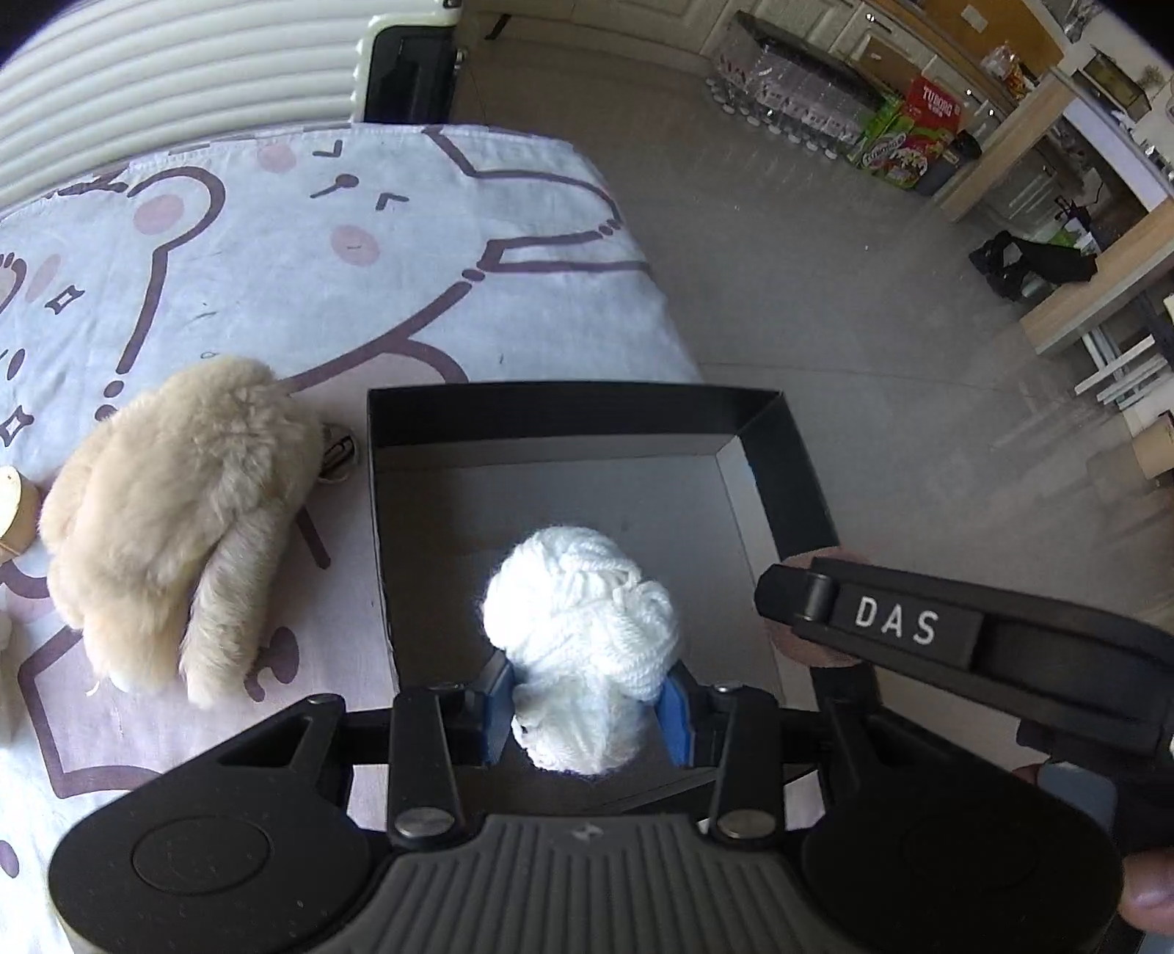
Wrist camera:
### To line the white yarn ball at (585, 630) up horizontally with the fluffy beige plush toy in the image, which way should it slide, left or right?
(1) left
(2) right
(1)

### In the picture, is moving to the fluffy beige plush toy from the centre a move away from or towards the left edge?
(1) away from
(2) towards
(2)

